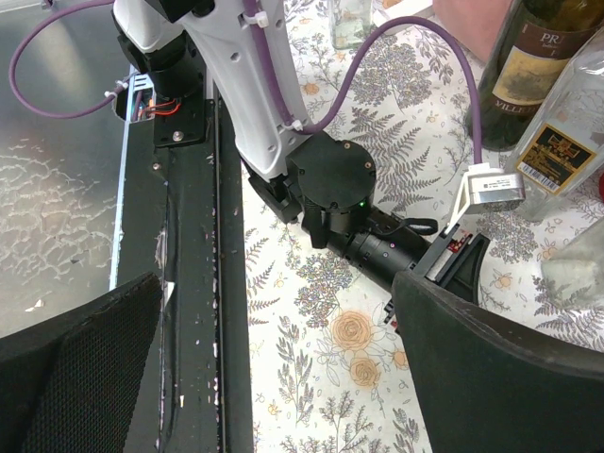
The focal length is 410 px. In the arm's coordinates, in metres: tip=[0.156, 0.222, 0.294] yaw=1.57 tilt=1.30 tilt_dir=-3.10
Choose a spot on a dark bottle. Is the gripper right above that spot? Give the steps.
Dark bottle: pixel (550, 25)
Spot straight below the gripper: (324, 366)
Offset right in the image ≈ 0.201 m
Offset up in the image ≈ 0.236 m
Image right, in the arm's axes = (cos(yaw), sin(yaw)) = (cos(1.57), sin(1.57)) = (0.001, 1.000)
Image up, in the arm's axes = (-sin(yaw), cos(yaw)) = (-1.000, 0.001)
Move = offset right × image right + offset up × image up = 0.201 × (0.001, 1.000) + 0.236 × (-1.000, 0.001) = (-0.236, 0.201) m
New position = tip + move = (0.156, 0.222) + (-0.236, 0.201) = (-0.080, 0.423) m
Length of the move = √((-0.236)² + 0.201²) = 0.310 m
Lined up (within 0.02 m)? 0.310 ≥ 0.02, so no
